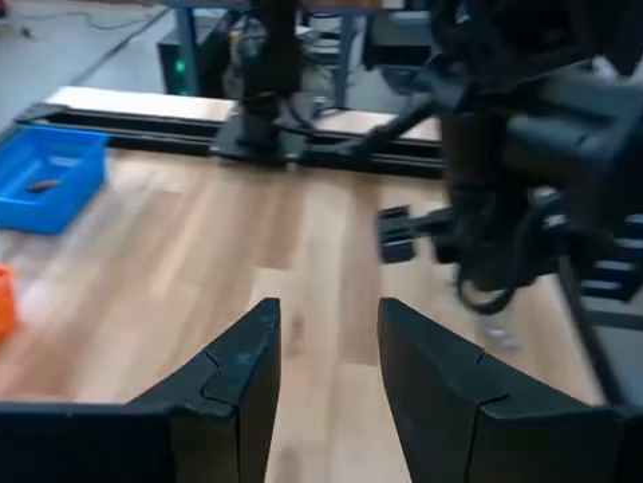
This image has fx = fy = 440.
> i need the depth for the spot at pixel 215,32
191.4 centimeters
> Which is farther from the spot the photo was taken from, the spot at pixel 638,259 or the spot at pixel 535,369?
the spot at pixel 638,259
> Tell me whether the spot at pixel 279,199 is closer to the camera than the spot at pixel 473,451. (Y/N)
N
